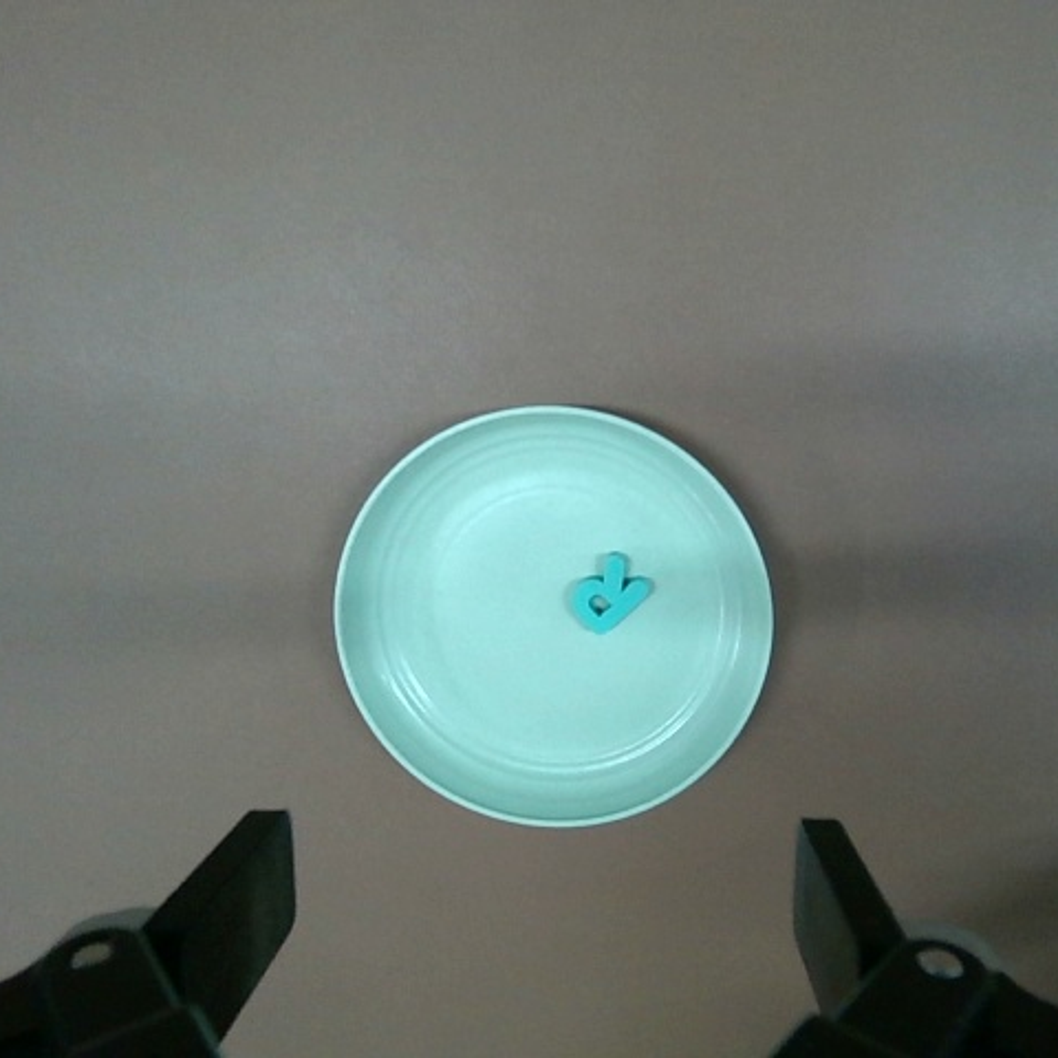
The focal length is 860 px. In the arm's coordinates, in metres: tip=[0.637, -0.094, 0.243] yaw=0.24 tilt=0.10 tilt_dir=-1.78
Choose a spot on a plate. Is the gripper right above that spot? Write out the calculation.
Plate: at (556, 611)
Going straight down, the gripper lands at: (599, 582)
Offset right in the image ≈ -0.021 m
Offset up in the image ≈ -0.015 m
Image right, in the arm's axes = (cos(yaw), sin(yaw)) = (cos(0.24), sin(0.24)) = (0.971, 0.238)
Image up, in the arm's axes = (-sin(yaw), cos(yaw)) = (-0.238, 0.971)
Move = offset right × image right + offset up × image up = -0.021 × (0.971, 0.238) + (-0.015) × (-0.238, 0.971) = (-0.017, -0.020) m
Target = tip + move = (0.637, -0.094) + (-0.017, -0.020) = (0.620, -0.114) m
Distance to move = √((-0.017)² + (-0.020)²) = 0.026 m
Lined up (within 0.02 m)? 0.026 ≥ 0.02, so no
